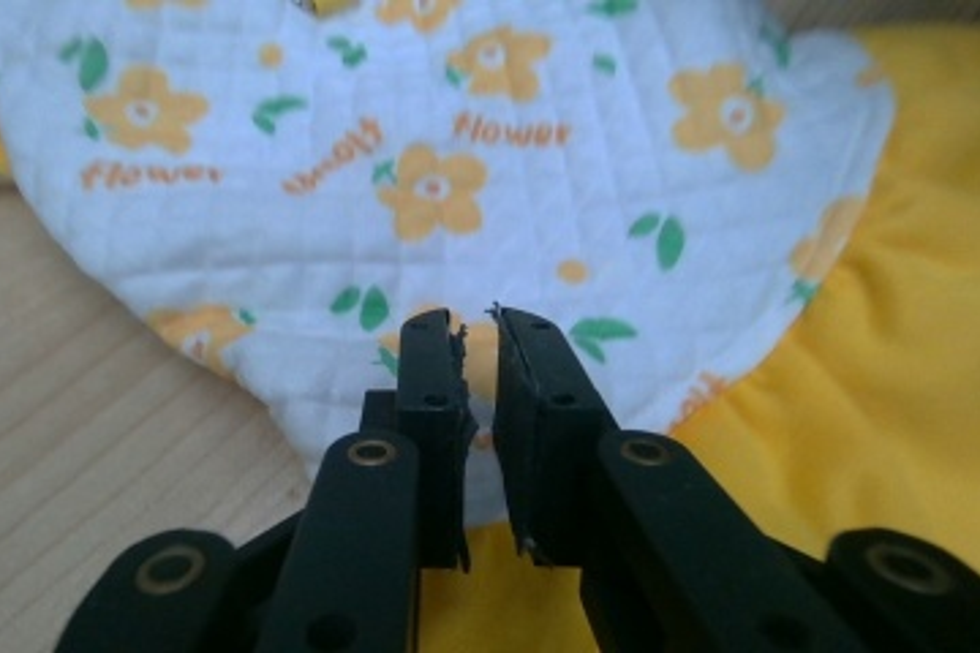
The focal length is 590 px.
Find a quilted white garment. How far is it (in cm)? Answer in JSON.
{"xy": [589, 161], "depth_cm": 14.8}
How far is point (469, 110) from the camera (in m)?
0.156
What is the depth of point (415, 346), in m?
0.090
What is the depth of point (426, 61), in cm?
16.4
